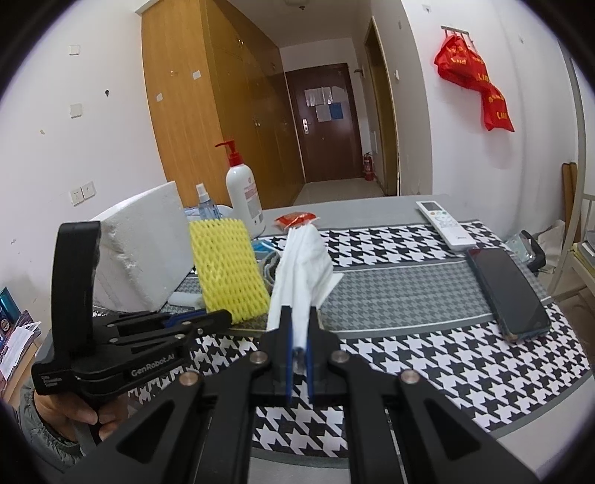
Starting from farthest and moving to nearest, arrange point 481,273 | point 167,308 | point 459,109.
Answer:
point 459,109
point 167,308
point 481,273

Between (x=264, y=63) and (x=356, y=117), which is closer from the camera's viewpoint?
(x=264, y=63)

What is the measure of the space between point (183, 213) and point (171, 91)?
149.4 cm

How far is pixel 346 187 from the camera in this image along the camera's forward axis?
3309 millimetres

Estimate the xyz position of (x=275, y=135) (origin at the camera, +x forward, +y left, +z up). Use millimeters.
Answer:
(2386, 259, 1367)

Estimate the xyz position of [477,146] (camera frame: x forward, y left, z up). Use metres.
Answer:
(0.918, -1.062, 0.628)

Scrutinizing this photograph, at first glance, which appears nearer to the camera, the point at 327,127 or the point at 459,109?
the point at 459,109

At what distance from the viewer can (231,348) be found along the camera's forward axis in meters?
0.220

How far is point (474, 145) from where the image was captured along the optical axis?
3.011 feet

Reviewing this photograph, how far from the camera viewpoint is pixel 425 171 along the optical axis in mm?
1201

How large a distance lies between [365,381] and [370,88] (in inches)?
125.35

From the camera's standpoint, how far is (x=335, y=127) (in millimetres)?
3287

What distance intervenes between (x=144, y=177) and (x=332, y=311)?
5.387 feet

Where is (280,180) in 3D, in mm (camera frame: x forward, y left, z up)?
(2497, 195, 833)

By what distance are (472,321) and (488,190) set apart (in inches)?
55.68

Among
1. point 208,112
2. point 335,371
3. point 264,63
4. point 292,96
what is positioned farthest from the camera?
point 292,96

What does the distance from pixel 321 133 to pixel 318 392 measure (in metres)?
3.900

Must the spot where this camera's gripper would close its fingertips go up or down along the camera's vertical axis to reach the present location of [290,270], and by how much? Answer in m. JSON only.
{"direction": "up", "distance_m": 0.025}

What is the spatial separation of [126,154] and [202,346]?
1.549 metres

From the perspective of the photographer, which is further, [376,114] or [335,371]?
[376,114]

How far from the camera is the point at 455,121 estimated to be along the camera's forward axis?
88.7 cm

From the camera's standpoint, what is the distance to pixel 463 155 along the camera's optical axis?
3.197 feet

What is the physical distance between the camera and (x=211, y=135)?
51.17 inches

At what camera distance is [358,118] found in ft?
10.271

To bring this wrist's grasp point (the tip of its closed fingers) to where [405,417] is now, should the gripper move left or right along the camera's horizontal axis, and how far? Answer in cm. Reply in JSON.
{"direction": "right", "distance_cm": 3.1}

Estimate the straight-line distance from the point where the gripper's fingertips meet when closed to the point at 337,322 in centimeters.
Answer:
11.2

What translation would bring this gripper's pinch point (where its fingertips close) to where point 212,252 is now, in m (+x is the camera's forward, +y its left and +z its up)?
(0.082, 0.084, 0.038)
